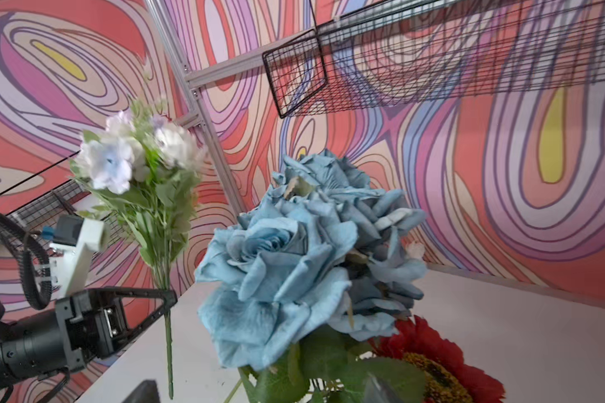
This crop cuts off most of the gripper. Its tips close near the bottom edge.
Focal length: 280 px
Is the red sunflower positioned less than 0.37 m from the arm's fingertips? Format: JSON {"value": true}
